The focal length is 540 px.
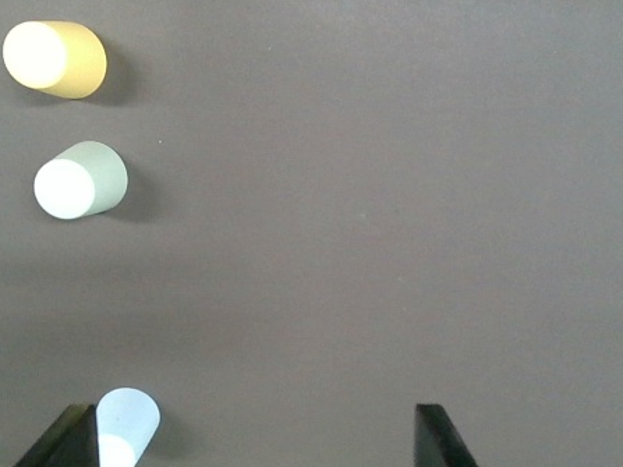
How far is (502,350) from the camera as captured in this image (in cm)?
65.7

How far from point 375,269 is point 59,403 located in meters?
0.412

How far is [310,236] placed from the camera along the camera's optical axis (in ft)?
1.983

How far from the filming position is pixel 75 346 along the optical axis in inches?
24.31

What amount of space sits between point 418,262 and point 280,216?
16.6 centimetres

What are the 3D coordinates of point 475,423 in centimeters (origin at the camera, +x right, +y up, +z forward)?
(20.4, -23.6, 68.0)

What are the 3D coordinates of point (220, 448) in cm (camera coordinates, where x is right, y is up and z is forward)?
(-11.3, -26.7, 66.4)

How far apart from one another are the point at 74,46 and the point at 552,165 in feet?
1.663

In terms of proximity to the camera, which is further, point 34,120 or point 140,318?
point 140,318

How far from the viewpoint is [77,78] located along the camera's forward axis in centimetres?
49.9

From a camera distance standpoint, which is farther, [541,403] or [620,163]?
[541,403]

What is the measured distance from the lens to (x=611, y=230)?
0.629m

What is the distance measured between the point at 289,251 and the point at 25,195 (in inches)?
11.63

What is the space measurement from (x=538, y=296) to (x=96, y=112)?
537 millimetres

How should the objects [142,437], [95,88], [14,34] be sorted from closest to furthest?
[14,34], [95,88], [142,437]

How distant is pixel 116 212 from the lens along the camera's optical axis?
22.93 inches

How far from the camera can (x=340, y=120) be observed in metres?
0.575

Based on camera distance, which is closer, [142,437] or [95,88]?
[95,88]

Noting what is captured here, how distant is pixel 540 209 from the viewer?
617 millimetres

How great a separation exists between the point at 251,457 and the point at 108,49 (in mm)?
506

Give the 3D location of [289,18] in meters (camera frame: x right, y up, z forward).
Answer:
(-0.023, 0.218, 0.546)

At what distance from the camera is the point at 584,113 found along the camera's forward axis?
59.3cm

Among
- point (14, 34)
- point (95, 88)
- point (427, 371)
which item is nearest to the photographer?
point (14, 34)
